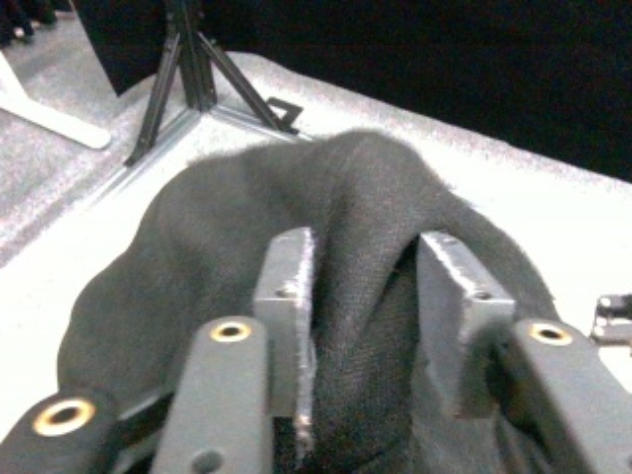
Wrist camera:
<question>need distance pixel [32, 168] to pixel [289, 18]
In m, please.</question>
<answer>0.958 m.</answer>
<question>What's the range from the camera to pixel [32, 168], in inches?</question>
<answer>54.4 in.</answer>
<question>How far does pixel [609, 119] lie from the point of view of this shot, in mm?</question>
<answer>1095 mm.</answer>
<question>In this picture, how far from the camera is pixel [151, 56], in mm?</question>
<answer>1412 mm.</answer>
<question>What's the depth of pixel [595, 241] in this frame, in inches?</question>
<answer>42.5 in.</answer>
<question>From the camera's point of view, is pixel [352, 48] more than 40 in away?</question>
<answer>Yes.</answer>
